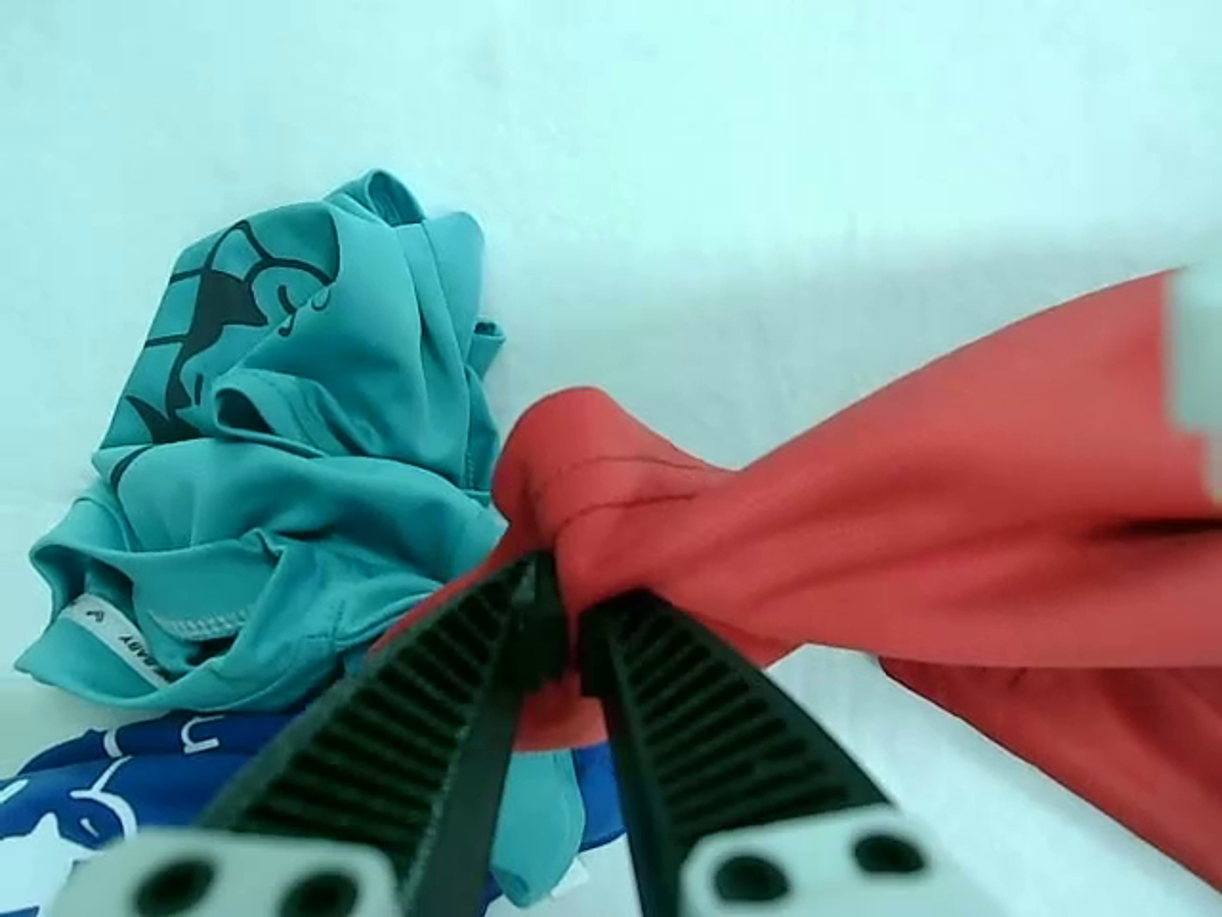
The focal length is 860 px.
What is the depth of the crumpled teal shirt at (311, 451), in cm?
24.5
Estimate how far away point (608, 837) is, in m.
0.255
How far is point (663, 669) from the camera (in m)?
0.105
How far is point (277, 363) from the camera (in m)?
0.247
